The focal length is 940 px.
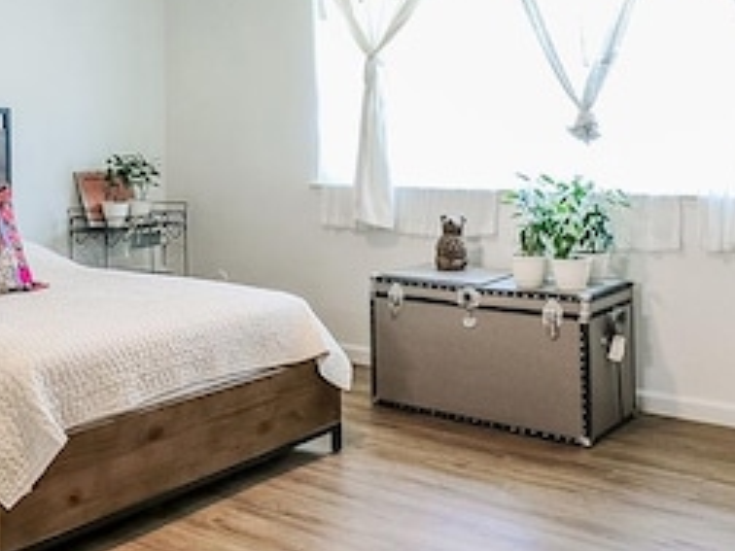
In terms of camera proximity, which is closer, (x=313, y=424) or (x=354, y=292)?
(x=313, y=424)

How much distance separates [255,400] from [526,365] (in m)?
1.24

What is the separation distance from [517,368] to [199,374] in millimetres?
1507

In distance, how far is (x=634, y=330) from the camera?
4.39 meters

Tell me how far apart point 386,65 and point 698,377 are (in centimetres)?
202

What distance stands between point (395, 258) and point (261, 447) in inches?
71.1

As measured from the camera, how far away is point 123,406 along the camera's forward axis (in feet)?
9.11

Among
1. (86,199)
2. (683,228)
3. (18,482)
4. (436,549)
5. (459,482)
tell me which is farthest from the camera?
(86,199)

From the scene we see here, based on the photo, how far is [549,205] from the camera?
4.23m

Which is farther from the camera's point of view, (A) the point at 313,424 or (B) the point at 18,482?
(A) the point at 313,424

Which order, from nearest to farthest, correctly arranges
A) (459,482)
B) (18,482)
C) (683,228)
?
1. (18,482)
2. (459,482)
3. (683,228)

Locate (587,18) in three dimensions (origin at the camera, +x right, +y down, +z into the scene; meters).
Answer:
(0.95, -1.14, 4.30)

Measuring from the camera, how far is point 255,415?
131 inches

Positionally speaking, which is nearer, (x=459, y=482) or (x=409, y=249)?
(x=459, y=482)

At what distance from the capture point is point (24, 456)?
2408 mm

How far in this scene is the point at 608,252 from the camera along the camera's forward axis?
170 inches

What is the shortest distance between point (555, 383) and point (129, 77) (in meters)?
3.01

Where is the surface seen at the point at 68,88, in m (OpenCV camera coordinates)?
(-1.66, -1.03, 4.98)

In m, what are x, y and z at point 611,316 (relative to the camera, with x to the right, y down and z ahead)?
(0.97, 0.15, 4.12)

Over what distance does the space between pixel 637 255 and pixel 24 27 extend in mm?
3206

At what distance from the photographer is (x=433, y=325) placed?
4247 mm

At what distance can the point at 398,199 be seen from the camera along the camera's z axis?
4.88 meters

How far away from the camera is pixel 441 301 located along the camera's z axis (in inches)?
166
